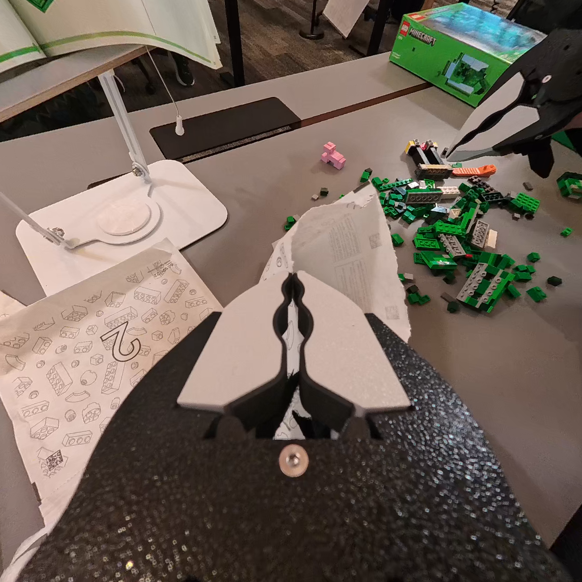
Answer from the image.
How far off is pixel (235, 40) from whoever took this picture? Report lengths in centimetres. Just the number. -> 155.7
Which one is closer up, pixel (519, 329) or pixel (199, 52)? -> pixel (199, 52)
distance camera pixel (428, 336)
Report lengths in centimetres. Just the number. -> 27.5
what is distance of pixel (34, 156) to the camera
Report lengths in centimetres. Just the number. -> 37.3
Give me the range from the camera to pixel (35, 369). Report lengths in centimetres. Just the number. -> 23.3
